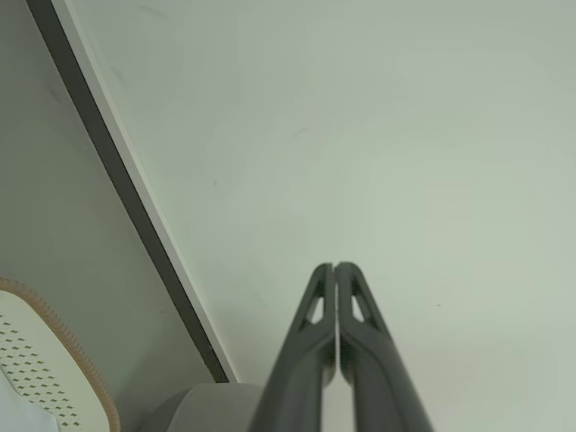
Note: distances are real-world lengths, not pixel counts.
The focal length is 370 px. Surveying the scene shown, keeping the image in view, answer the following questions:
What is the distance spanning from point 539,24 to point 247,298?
28.76 inches

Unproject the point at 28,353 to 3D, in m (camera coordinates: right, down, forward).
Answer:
(-0.299, 0.159, 0.437)

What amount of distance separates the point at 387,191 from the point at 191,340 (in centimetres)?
61.4

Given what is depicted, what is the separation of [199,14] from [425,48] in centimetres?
34.3

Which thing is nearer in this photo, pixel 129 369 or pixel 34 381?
pixel 34 381

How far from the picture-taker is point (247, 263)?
797mm

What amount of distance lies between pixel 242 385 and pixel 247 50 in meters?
0.61

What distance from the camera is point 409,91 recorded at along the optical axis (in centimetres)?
58.0

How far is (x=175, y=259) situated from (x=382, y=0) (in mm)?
614

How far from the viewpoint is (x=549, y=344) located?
0.76 meters

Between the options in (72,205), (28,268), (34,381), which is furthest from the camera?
(72,205)

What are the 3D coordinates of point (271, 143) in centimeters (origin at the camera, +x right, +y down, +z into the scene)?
(-2.7, -12.6, 66.2)

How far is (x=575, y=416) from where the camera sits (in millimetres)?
850

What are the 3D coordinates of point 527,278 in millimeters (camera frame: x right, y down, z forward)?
(488, 126, 694)

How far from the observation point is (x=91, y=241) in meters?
0.68

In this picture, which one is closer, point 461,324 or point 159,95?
point 159,95

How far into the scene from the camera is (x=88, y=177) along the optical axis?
695 millimetres

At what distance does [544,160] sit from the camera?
58.6cm

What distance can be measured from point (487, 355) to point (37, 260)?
2.981 ft

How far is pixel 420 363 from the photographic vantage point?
2.778ft

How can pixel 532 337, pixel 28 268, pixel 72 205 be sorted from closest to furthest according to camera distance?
pixel 28 268 < pixel 72 205 < pixel 532 337

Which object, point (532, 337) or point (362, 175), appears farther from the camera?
point (532, 337)

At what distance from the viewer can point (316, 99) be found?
0.61m
